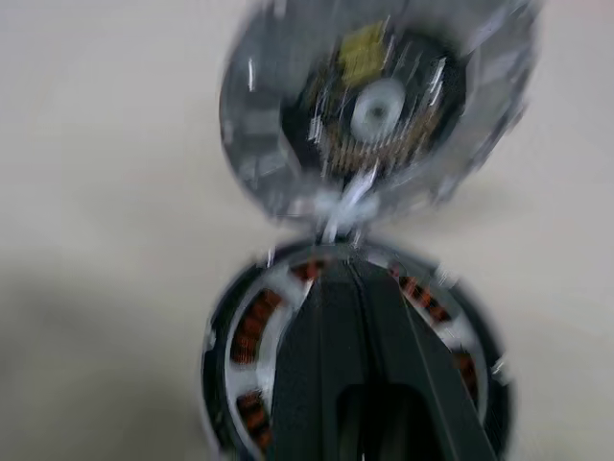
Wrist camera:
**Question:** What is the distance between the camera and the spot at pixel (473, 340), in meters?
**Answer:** 0.112 meters

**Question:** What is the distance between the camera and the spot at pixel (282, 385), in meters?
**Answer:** 0.063 meters

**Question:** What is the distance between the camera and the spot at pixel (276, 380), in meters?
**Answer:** 0.066 meters

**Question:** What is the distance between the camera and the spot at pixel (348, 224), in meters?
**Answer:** 0.117 meters

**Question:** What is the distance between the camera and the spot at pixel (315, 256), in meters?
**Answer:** 0.117 meters

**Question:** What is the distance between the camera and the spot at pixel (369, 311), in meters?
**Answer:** 0.069 meters

